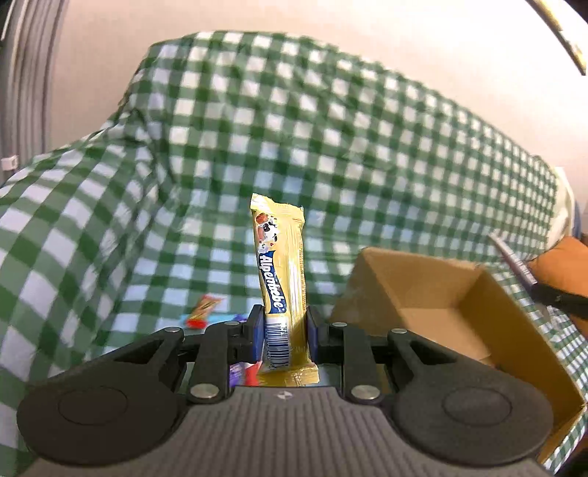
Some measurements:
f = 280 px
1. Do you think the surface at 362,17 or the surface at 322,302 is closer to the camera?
surface at 322,302
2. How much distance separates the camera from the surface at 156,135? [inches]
17.2
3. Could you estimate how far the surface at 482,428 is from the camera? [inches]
1.4
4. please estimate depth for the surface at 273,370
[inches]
5.1
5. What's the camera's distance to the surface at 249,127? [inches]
19.1
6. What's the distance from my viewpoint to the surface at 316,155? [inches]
20.6
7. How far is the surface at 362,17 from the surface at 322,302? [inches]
28.7
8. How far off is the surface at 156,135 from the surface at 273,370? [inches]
18.5
